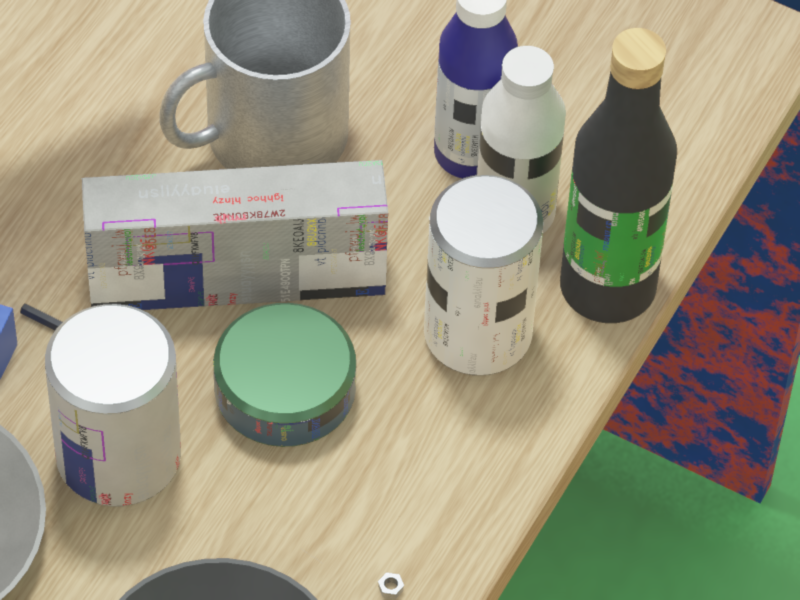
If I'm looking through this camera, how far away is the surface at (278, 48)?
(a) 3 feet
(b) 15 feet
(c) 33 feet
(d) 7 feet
d
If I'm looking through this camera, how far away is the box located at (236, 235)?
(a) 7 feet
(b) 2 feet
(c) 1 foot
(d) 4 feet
a
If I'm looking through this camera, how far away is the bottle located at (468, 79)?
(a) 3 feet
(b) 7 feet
b
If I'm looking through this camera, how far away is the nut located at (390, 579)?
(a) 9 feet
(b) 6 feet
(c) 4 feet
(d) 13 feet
b
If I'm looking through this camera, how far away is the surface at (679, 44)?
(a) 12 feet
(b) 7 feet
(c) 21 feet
b
